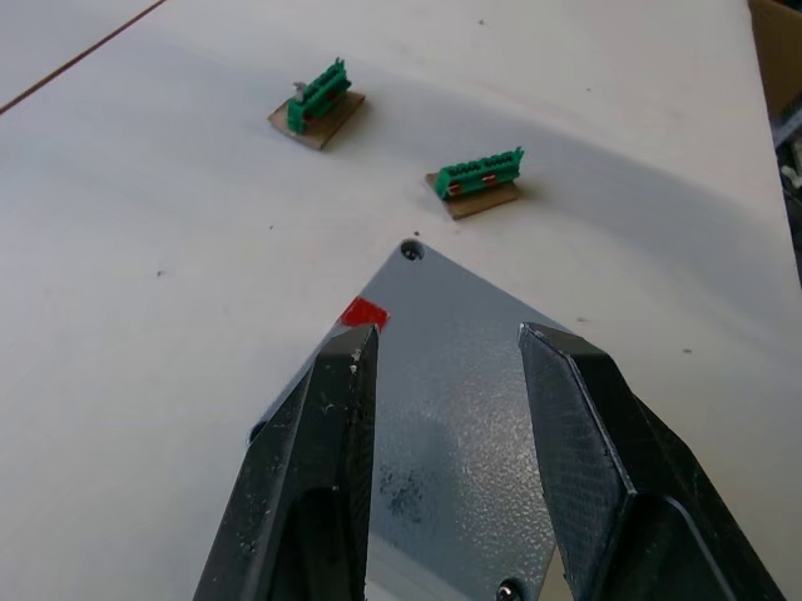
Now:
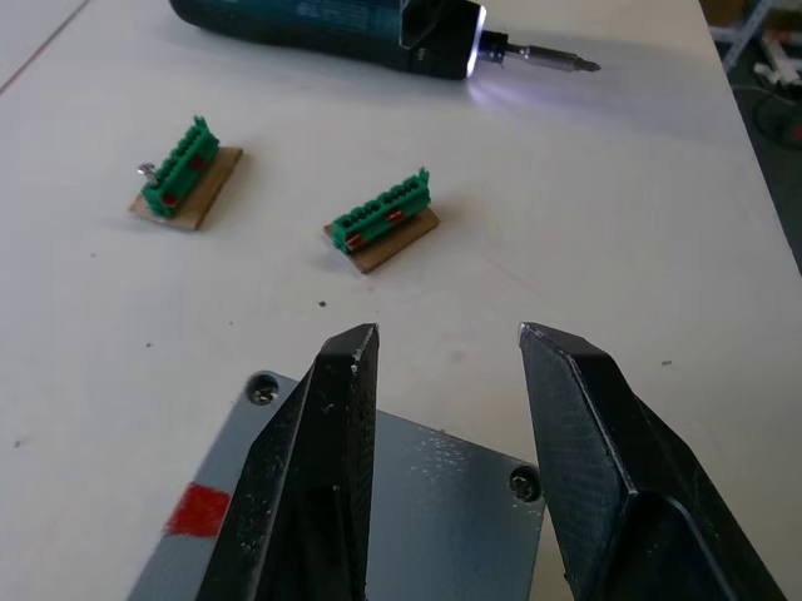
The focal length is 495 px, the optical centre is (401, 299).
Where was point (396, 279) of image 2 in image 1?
[479, 231]
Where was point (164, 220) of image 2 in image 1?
[295, 135]
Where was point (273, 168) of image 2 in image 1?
[389, 118]
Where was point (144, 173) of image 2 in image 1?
[296, 89]
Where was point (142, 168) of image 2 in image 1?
[296, 85]
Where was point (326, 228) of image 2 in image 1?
[428, 176]
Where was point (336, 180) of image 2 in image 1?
[439, 142]
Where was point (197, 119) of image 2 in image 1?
[338, 61]
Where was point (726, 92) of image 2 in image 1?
[772, 159]
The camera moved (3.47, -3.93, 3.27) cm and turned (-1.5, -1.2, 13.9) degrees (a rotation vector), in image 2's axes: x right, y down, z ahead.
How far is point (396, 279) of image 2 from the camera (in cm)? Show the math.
Match in image 1: (479, 231)
Lens distortion: small
Without the rotation = (479, 231) rotated by (1.5, 1.2, -13.9) degrees = (470, 199)
Parallax in y = 199 - 279 = -80 px
Pixels from centre = 199 - 299 = -100 px
Depth = (focal length × move down - pixels from centre × move ahead) / parallax = (495 × (-3.93) - (-100) × 3.27) / (-80) = (-1945.35 - (-327)) / (-80) = -1618.35 / (-80) = 20.2 cm
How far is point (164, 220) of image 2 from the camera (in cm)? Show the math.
Match in image 1: (295, 135)
Lens distortion: small
Without the rotation = (295, 135) rotated by (1.5, 1.2, -13.9) degrees = (267, 151)
Parallax in x = 267 - 164 = 103 px
Pixels from centre = 267 - 401 = -134 px
Depth = (focal length × move right - pixels from centre × move ahead) / parallax = (495 × 3.47 - (-134) × 3.27) / 103 = (1717.65 - (-438.18)) / 103 = 2155.83 / 103 = 20.9 cm
